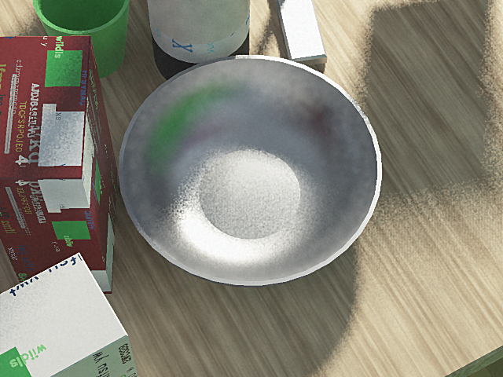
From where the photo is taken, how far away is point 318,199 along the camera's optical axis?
829 millimetres

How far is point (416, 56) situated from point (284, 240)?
7.73 inches

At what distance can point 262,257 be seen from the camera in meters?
0.81

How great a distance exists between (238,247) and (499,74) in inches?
10.09

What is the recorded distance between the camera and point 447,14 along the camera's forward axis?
0.92 meters

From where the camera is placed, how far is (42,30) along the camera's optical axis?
0.90 m

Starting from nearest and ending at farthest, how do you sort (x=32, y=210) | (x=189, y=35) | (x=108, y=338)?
1. (x=108, y=338)
2. (x=32, y=210)
3. (x=189, y=35)

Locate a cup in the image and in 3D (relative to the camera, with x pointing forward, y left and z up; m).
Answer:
(88, 19), at (0.893, 0.129, 0.134)

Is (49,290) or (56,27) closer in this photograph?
(49,290)

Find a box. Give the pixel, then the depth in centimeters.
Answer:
(55,157), 65.0 centimeters

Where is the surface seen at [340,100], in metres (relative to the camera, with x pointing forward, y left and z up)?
(0.826, -0.065, 0.064)

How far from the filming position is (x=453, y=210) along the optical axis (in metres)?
0.83

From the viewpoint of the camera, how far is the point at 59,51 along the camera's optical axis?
26.97 inches

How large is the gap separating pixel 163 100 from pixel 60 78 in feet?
0.53

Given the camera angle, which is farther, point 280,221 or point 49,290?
point 280,221

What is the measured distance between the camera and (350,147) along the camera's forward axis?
82.7 cm

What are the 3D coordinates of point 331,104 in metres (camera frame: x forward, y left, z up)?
(0.834, -0.059, 0.062)

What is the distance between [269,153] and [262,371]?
0.17 m

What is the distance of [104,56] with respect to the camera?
0.85 m
